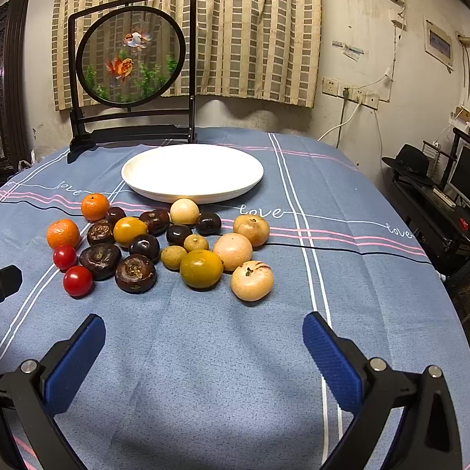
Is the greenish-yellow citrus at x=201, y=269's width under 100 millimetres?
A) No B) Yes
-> B
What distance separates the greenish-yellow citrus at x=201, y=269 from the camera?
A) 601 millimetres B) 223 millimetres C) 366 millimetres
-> B
